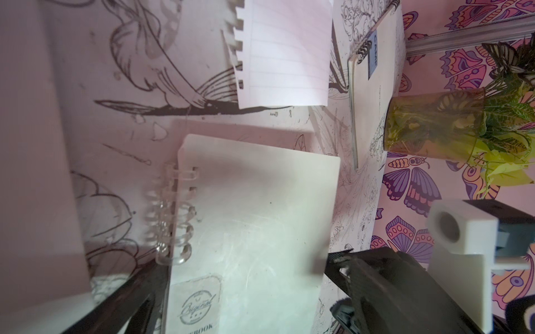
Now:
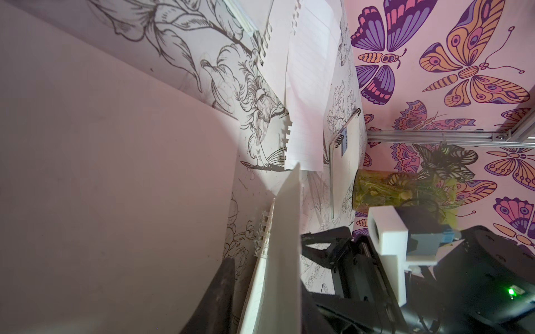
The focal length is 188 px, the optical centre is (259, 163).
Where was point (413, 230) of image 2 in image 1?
moved
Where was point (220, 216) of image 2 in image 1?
[56, 243]
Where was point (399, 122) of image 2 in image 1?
[458, 15]
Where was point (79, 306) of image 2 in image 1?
out of view
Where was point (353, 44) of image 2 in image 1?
out of view
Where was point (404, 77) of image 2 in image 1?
out of view
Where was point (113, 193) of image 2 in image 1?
out of view
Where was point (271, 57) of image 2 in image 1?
out of view
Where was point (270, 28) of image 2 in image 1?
out of view
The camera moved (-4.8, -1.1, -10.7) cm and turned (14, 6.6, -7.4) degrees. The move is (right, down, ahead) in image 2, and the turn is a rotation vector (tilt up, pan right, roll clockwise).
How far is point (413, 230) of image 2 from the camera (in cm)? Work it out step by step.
Same point in image 1: it moved, so can't triangulate
Depth by eye: about 15.4 cm
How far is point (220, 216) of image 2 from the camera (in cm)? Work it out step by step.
Same point in image 1: (56, 243)
Lens distortion: small
With the camera's turn undone = (56, 243) rotated by (-14, -6.6, 7.4) degrees = (-51, 285)
Disparity in x = -51 - 220 = -271 px
Pixels from centre = -51 - 259 = -310 px
Depth = (focal length * move right - pixels from centre * move ahead) / disparity = (188 * (-4.8) - (-310) * (-10.7)) / (-271) = (-902.4 - 3317) / (-271) = -4219.4 / (-271) = 15.6 cm
